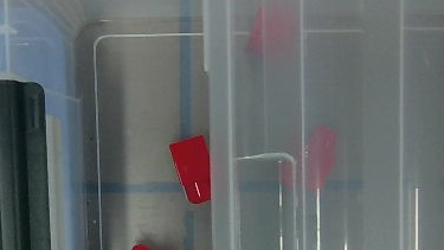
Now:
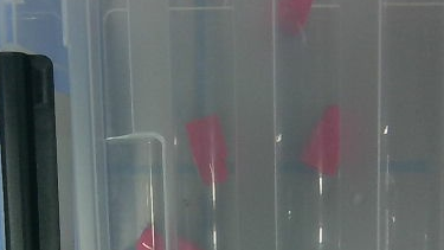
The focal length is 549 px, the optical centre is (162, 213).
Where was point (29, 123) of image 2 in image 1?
[21, 147]
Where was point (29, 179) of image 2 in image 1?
[21, 200]
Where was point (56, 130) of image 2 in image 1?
[47, 153]
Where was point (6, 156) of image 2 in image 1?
out of view
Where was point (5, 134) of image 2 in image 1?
out of view
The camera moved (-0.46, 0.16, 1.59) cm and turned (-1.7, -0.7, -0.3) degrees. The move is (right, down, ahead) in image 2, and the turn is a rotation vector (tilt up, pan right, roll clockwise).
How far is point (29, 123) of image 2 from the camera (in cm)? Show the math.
Same point in image 1: (21, 147)
Lens distortion: small
With the camera's turn undone = (21, 147) rotated by (1.7, 0.7, 0.3) degrees = (28, 130)
Parallax in y = 130 - 123 = 7 px, too small to triangulate
Depth ~ 32.6 cm
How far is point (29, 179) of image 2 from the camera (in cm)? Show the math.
Same point in image 1: (21, 200)
Lens distortion: small
With the camera's turn undone = (21, 200) rotated by (1.7, 0.7, 0.3) degrees = (28, 183)
Parallax in y = 183 - 179 = 4 px, too small to triangulate
Depth ~ 32.7 cm
